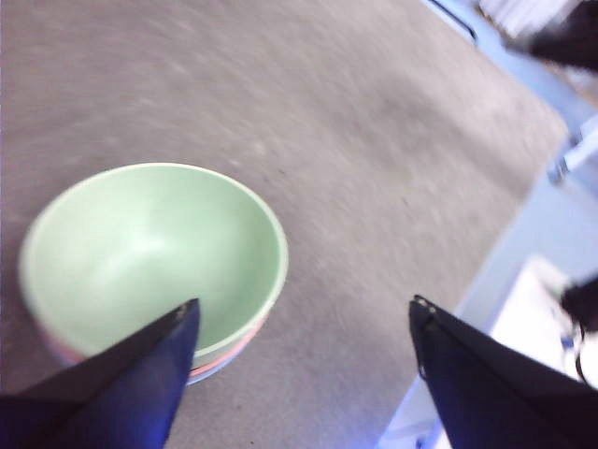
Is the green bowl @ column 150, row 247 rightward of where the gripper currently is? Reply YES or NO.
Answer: NO
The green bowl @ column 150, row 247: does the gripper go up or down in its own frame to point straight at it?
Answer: down
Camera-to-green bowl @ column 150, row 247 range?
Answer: 339 mm
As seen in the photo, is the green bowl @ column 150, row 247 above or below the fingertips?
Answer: above
